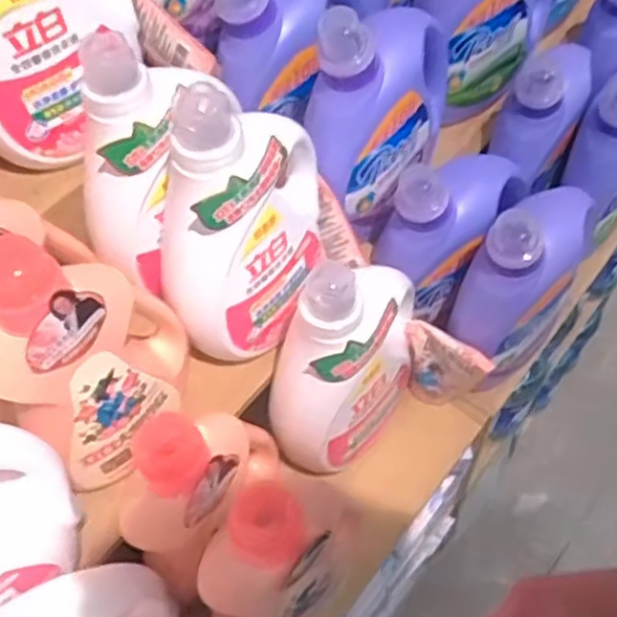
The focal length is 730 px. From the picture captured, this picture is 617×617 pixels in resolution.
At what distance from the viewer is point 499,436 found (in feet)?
4.075

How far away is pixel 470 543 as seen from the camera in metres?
1.651

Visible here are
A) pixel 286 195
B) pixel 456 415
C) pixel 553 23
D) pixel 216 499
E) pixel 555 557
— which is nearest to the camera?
pixel 216 499

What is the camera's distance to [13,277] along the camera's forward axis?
1.767 ft

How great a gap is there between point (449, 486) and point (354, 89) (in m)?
0.534

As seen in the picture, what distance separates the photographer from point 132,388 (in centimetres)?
67.4

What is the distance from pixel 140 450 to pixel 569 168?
741mm

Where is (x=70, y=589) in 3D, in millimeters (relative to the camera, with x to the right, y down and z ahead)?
(-188, 224, 576)

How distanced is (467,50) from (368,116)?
0.257 m

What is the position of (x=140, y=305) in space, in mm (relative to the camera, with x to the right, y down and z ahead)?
(-151, -2, 661)

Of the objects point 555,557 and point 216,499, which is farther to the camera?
point 555,557

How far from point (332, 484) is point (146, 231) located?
0.366 metres

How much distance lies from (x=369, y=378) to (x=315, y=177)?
0.713ft

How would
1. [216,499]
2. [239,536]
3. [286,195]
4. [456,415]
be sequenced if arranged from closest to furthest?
[239,536] < [216,499] < [286,195] < [456,415]

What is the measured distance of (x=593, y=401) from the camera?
2.040m

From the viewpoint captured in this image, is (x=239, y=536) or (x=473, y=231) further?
(x=473, y=231)

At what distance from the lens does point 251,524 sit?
54.9 centimetres

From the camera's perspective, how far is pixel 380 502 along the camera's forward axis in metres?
0.871

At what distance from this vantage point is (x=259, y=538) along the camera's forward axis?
0.549 metres

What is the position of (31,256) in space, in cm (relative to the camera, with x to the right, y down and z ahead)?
(-20.4, -3.7, 54.7)

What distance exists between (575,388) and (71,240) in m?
1.642

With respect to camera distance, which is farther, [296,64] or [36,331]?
[296,64]

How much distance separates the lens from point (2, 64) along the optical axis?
27.10 inches
